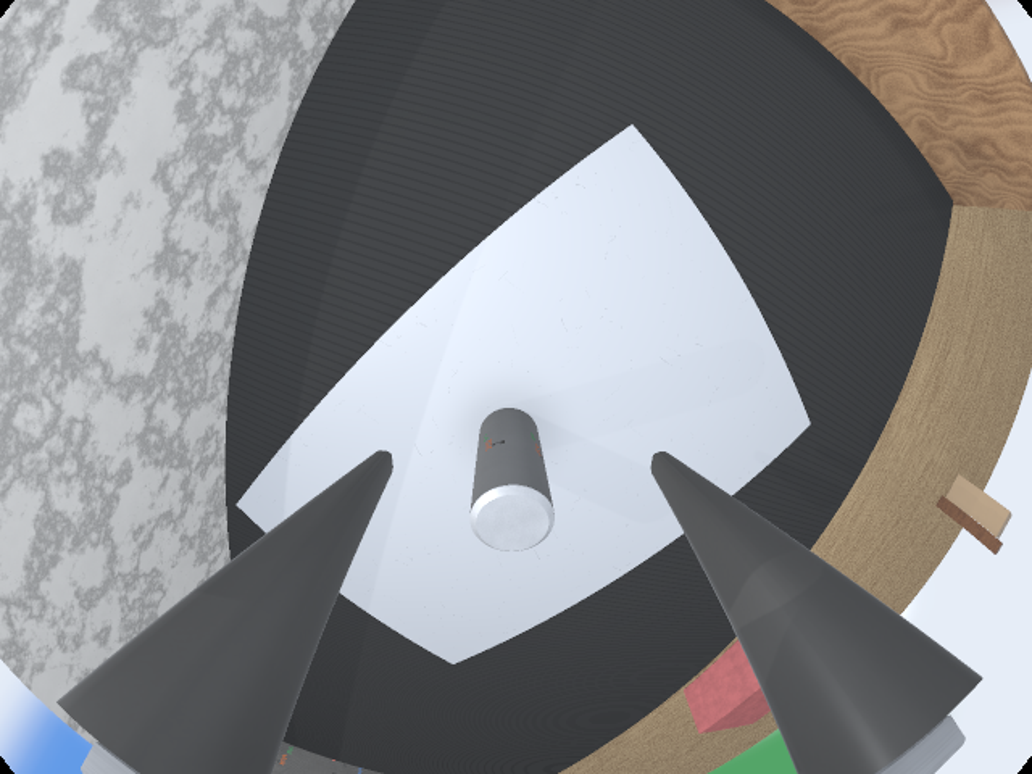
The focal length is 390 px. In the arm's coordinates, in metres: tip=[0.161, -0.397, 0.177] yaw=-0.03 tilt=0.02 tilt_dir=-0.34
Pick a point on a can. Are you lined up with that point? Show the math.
Can: pixel (510, 484)
Going straight down, the gripper lands at: (508, 320)
Error right in the picture ≈ 0.000 m
Error up in the picture ≈ -0.076 m
Picture right, in the arm's axes = (cos(yaw), sin(yaw)) = (cos(-0.03), sin(-0.03)) = (1.000, -0.030)
Picture up, in the arm's axes = (-sin(yaw), cos(yaw)) = (0.030, 1.000)
Move = error right × picture right + error up × picture up = 0.000 × (1.000, -0.030) + (-0.076) × (0.030, 1.000) = (-0.002, -0.076) m
Goal = tip + move = (0.161, -0.397) + (-0.002, -0.076) = (0.159, -0.473) m
Length of the move = √((-0.002)² + (-0.076)²) = 0.076 m
Lined up (within 0.02 m)? 0.076 ≥ 0.02, so no
